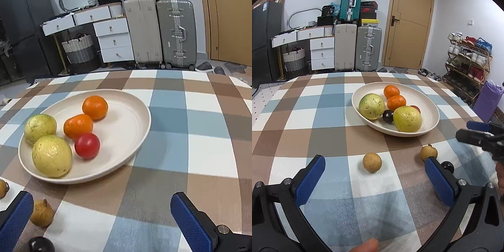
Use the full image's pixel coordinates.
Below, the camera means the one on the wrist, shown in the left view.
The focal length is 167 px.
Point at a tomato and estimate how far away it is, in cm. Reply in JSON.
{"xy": [86, 145], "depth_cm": 20.8}
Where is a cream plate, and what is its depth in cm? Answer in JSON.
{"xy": [130, 128], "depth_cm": 24.6}
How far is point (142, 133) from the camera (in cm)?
22.0
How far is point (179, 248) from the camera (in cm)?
12.1
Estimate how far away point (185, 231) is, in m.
0.083
